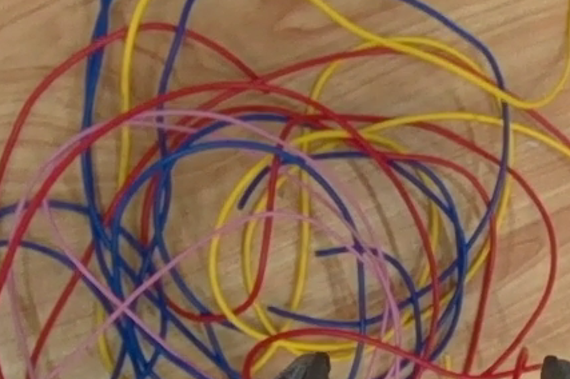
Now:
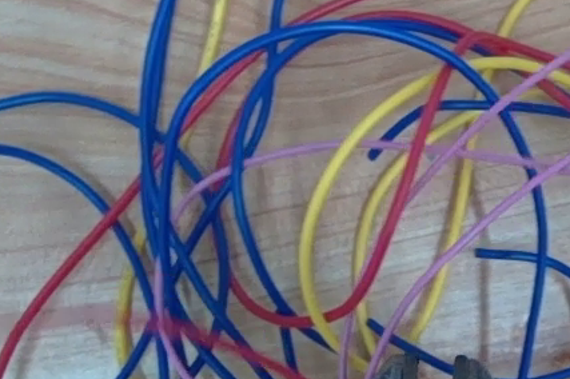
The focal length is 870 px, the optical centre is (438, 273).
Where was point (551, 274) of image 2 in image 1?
[367, 257]
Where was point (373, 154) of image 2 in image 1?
[241, 205]
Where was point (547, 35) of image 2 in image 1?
[345, 98]
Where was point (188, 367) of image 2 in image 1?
[148, 362]
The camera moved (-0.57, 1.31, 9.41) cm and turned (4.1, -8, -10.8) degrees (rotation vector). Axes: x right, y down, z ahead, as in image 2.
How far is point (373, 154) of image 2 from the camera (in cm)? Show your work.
Match in image 1: (241, 205)
Lens distortion: small
Without the rotation = (241, 205) rotated by (-4.1, 8, 10.8) degrees = (375, 244)
Disparity in y = 244 - 154 = 90 px
Pixels from centre = 244 - 273 = -29 px
Depth = (focal length × move down - pixels from centre × move ahead) / disparity = (870 × 1.31 - (-29) × 9.41) / 90 = (1139.7 - (-272.89)) / 90 = 1412.59 / 90 = 15.7 cm
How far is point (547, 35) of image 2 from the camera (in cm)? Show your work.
Match in image 1: (345, 98)
Lens distortion: small
Without the rotation = (345, 98) rotated by (-4.1, 8, 10.8) degrees = (495, 159)
Disparity in y = 159 - 35 = 124 px
Pixels from centre = 159 - 273 = -114 px
Depth = (focal length × move down - pixels from centre × move ahead) / disparity = (870 × 1.31 - (-114) × 9.41) / 124 = (1139.7 - (-1072.74)) / 124 = 2212.44 / 124 = 17.8 cm
